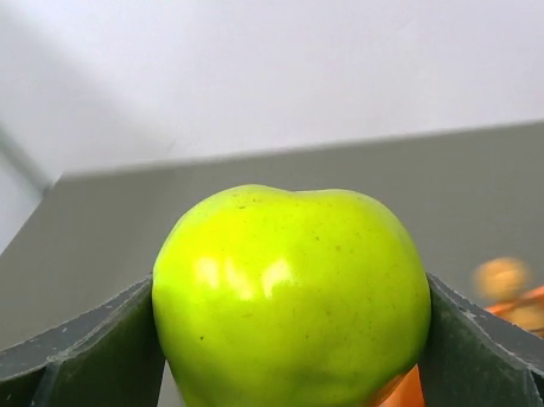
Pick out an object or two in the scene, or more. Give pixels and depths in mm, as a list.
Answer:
- lime-green fruit [288,325]: 98 mm

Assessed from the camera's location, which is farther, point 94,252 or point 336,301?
point 94,252

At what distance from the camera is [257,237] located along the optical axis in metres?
0.11

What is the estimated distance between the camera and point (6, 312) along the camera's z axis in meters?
0.73

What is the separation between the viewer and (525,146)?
2.029 feet

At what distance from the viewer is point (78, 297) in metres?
0.70

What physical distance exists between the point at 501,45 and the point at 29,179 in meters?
0.91

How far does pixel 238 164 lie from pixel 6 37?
404mm

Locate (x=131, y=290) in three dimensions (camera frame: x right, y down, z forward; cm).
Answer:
(-3.7, 2.3, 12.4)

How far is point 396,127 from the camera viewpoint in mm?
697

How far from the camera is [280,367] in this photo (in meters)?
0.10

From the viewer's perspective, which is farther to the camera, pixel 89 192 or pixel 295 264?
pixel 89 192

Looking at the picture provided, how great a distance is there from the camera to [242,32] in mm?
648

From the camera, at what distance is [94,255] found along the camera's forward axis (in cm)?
76.7

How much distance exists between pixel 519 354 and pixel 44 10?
78.3 centimetres

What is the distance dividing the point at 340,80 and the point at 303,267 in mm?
600

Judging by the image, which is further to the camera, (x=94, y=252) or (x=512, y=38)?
(x=94, y=252)

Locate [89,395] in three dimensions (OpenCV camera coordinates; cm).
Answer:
(-3.3, 3.5, 8.6)
